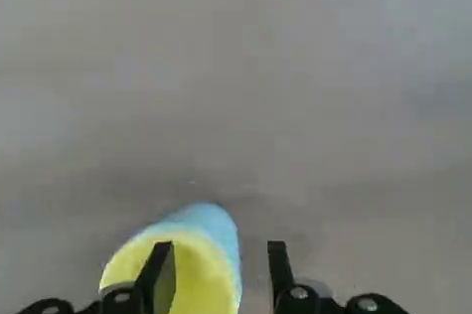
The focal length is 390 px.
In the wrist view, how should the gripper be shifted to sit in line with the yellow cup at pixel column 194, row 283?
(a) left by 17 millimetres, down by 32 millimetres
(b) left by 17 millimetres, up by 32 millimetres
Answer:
a
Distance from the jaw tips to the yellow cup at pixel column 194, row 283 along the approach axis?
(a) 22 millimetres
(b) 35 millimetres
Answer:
b
